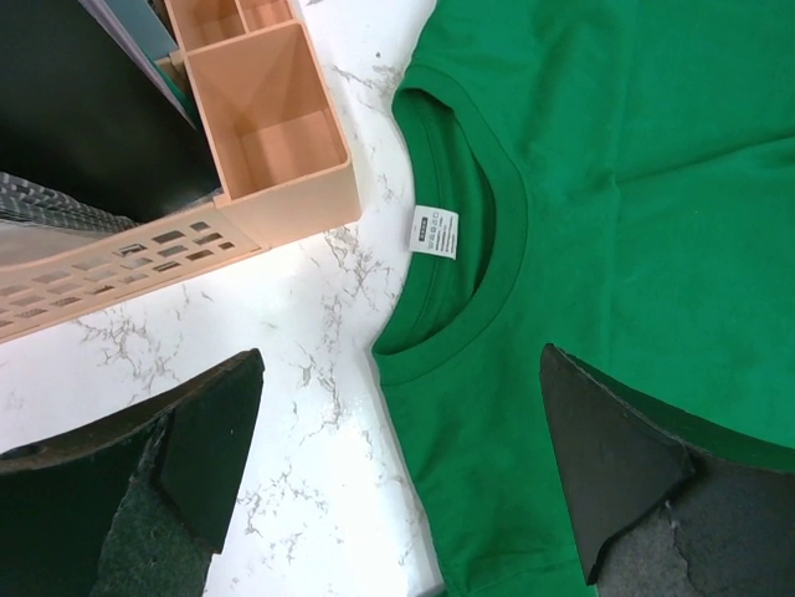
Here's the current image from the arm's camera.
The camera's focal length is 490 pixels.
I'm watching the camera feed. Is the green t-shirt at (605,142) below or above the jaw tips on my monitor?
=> above
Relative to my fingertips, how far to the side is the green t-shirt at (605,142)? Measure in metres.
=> right 0.137 m
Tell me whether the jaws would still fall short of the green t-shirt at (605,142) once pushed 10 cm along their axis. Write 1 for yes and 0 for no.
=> 1
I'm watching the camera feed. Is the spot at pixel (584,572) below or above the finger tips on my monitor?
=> below
